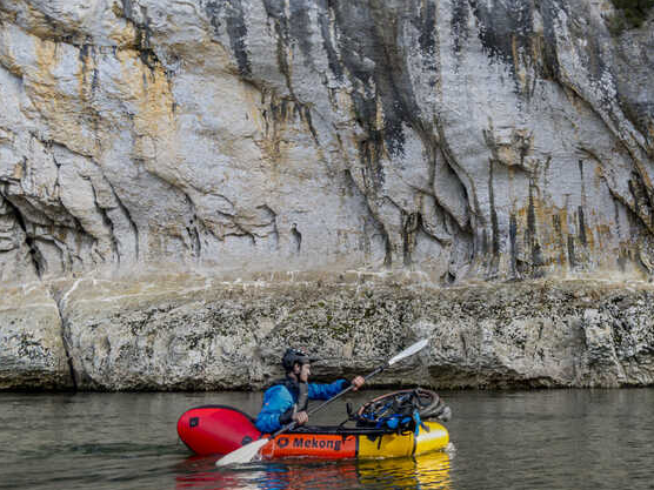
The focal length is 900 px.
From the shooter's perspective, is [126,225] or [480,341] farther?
[126,225]

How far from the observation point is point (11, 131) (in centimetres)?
2467

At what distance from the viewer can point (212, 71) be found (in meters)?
25.1

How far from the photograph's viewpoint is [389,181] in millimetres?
25106

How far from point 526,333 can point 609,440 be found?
9.13 metres

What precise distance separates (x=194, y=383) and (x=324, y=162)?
287 inches

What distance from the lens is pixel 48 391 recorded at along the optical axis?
2353cm

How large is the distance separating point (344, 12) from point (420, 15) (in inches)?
82.7

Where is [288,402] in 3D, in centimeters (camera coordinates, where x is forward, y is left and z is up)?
(1233, 51, -213)

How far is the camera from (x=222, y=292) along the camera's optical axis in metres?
24.3

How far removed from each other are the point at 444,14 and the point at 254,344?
9.94 metres

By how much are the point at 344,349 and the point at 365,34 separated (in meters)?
8.57

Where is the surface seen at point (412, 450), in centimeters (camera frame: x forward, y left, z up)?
(1153, -108, -261)

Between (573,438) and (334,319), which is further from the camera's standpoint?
(334,319)

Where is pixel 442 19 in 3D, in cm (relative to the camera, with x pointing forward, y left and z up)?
(2362, -307, 599)

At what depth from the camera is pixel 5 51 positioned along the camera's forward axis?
24.3 m

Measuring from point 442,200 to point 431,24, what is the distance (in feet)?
15.7

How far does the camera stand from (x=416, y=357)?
21853mm

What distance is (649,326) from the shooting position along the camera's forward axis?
817 inches

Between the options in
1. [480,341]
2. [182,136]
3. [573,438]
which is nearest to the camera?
[573,438]

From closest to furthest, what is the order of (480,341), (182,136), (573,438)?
(573,438), (480,341), (182,136)

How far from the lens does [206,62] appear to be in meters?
25.0
